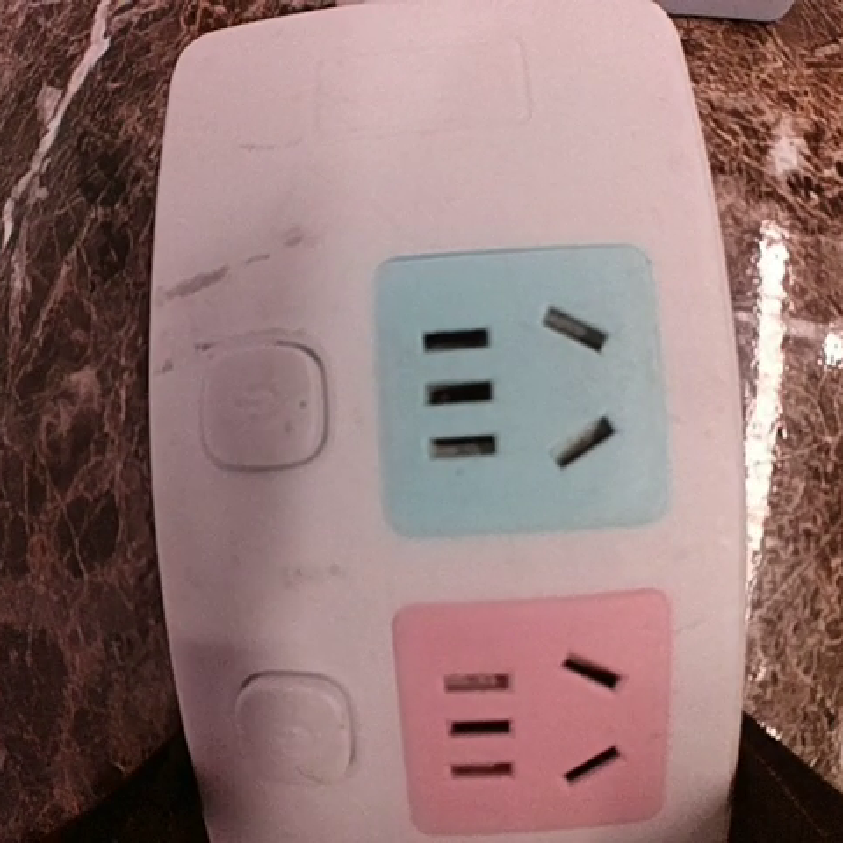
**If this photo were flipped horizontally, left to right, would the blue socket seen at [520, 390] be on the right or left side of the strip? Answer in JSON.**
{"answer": "left"}

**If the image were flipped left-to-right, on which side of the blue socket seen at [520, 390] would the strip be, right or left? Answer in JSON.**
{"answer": "right"}

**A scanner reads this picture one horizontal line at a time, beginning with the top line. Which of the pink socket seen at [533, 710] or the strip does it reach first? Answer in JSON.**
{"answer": "the strip"}

